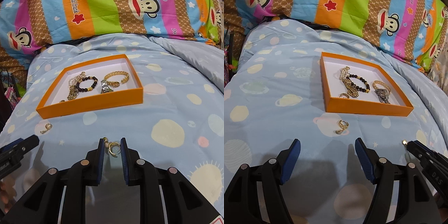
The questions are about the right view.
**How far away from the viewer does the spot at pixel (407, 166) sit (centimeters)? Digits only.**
6.6

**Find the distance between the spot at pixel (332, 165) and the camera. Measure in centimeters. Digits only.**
11.4

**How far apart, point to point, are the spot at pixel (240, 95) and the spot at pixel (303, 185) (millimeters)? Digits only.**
186

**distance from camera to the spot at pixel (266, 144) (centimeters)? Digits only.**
10.5

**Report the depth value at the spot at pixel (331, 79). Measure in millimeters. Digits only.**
234

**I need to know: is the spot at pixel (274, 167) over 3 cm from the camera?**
Yes.

